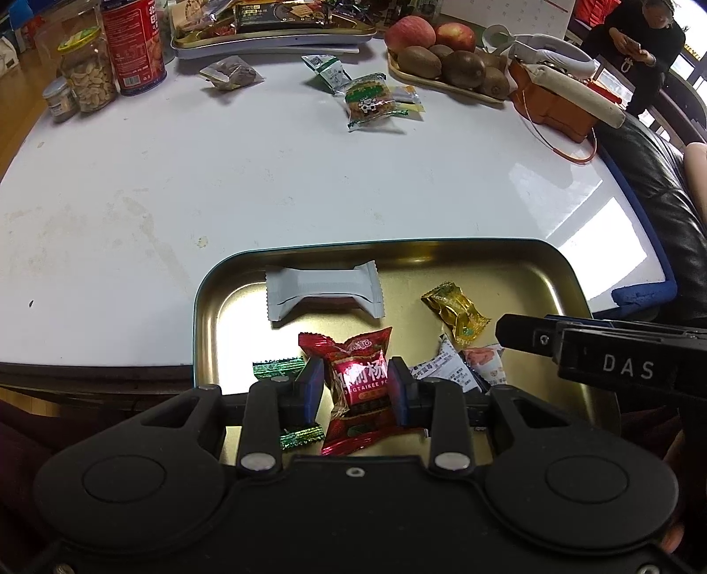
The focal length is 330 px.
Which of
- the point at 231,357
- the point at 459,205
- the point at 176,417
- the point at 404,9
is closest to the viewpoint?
the point at 176,417

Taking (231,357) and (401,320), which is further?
(401,320)

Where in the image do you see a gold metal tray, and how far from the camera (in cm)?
(522, 261), 28.2 cm

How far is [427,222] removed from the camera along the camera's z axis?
29.5 cm

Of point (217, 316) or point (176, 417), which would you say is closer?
point (176, 417)

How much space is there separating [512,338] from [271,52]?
498 mm

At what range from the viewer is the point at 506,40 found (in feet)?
1.35

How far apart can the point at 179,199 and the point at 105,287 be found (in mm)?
105

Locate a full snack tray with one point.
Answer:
(274, 26)

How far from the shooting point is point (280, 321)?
0.23 metres

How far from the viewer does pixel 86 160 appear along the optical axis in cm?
26.7

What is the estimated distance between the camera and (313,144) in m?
0.32

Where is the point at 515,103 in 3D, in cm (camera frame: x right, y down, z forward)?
(26.3, -30.6, 43.6)

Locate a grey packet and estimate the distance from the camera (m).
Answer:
[324, 293], 0.218 m

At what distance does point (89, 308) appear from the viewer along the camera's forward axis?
0.21 m

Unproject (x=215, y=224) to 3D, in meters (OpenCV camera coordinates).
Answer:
(-0.119, -0.053, 0.258)

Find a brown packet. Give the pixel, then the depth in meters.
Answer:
[230, 77], 0.313 meters

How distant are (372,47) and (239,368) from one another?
52.7cm

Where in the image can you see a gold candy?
(455, 313)

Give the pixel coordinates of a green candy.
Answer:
(278, 368)

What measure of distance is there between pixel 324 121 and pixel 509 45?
0.37 metres

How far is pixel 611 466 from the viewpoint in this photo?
0.152 feet

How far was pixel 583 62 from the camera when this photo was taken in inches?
13.91
